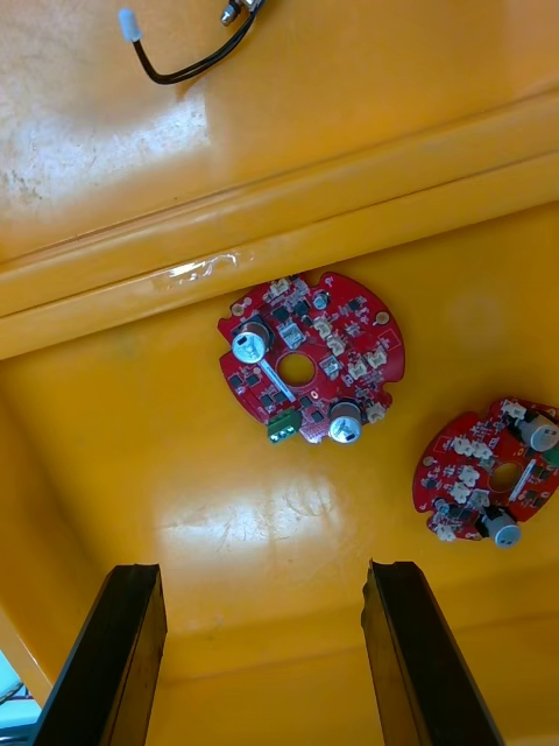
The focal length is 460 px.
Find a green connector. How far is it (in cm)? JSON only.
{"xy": [284, 426], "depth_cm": 23.4}
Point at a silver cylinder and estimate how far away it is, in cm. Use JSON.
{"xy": [344, 421], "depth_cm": 22.2}
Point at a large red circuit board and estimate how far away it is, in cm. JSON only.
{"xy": [492, 441], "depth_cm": 24.0}
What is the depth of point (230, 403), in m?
0.249
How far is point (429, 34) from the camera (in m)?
0.188
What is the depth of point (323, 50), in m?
0.191
